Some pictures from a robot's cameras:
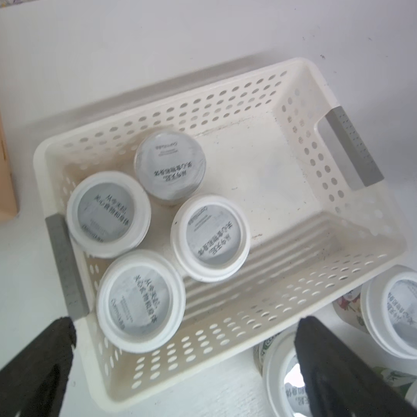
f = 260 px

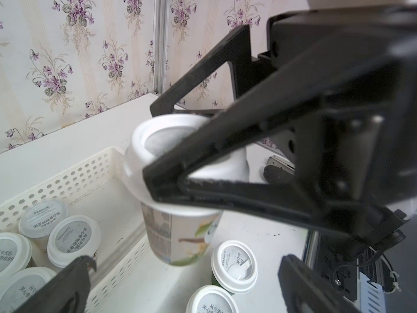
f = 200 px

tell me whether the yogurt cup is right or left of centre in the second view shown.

Left

